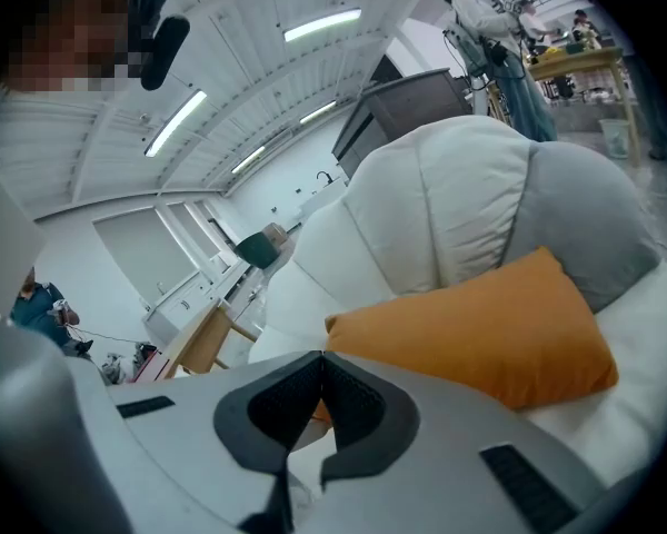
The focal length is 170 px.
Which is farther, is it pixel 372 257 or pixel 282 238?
pixel 282 238

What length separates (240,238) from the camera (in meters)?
4.659

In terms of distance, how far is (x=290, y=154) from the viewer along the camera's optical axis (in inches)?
176.14

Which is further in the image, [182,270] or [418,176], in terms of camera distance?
[182,270]

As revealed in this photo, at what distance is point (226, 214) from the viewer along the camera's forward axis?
180.26 inches

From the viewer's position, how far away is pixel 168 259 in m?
2.296

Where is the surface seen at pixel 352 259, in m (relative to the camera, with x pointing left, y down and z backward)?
(-0.054, -0.020, -0.462)

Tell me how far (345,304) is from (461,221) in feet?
1.141

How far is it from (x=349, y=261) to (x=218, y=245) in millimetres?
4629

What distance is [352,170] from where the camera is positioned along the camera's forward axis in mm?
1028

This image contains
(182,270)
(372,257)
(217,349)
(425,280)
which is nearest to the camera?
(425,280)

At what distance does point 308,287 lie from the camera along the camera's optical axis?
48.0 cm

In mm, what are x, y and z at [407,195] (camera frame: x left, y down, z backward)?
(-169, -163, -352)

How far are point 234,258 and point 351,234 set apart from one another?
467.3 centimetres

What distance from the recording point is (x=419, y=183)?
0.333 metres

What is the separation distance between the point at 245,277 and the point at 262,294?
2.431 metres

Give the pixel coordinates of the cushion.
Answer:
(469, 333)

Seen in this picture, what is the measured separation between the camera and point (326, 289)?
0.485 metres
